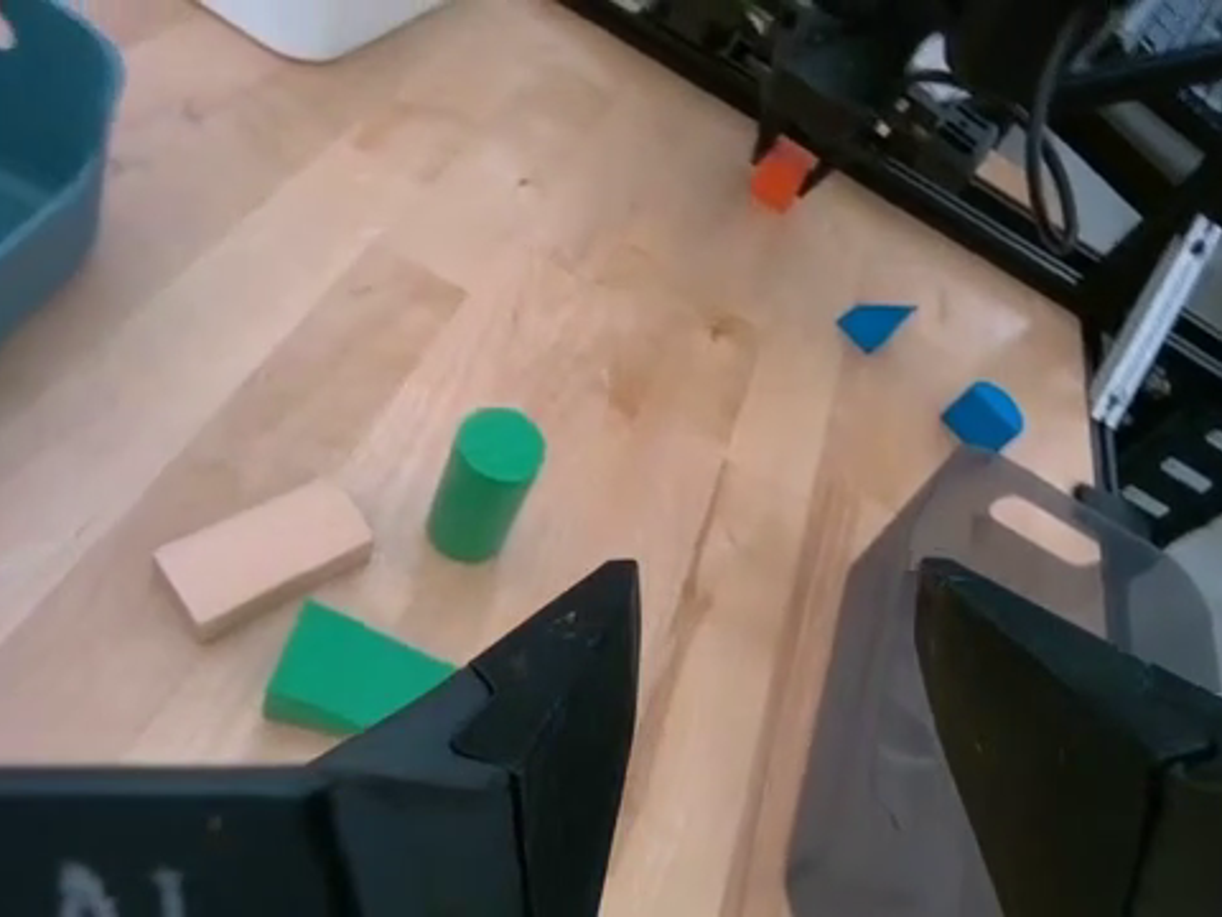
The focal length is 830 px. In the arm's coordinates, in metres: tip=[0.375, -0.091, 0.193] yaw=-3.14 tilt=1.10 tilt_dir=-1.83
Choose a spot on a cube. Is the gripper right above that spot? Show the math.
Cube: at (782, 174)
Going straight down, the gripper lands at: (440, 900)
Error right in the picture ≈ 0.119 m
Error up in the picture ≈ 0.409 m
Picture right, in the arm's axes = (cos(yaw), sin(yaw)) = (cos(-3.14), sin(-3.14)) = (-1.000, -0.002)
Picture up, in the arm's axes = (-sin(yaw), cos(yaw)) = (0.002, -1.000)
Move = error right × picture right + error up × picture up = 0.119 × (-1.000, -0.002) + 0.409 × (0.002, -1.000) = (-0.118, -0.409) m
Target = tip + move = (0.375, -0.091) + (-0.118, -0.409) = (0.257, -0.500) m
Distance to move = √((-0.118)² + (-0.409)²) = 0.426 m
Lined up (within 0.02 m)? 0.426 ≥ 0.02, so no
